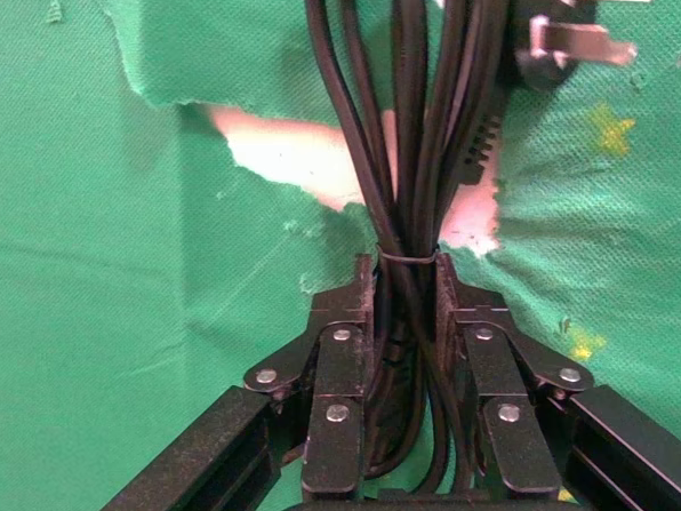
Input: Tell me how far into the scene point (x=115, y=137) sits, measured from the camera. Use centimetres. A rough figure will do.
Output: I'd say 19 cm.
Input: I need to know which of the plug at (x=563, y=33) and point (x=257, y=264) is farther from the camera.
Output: Point (x=257, y=264) lies farther out.
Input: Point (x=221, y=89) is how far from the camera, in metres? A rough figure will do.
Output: Estimated at 0.17 m.
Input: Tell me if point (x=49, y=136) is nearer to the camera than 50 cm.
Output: Yes.
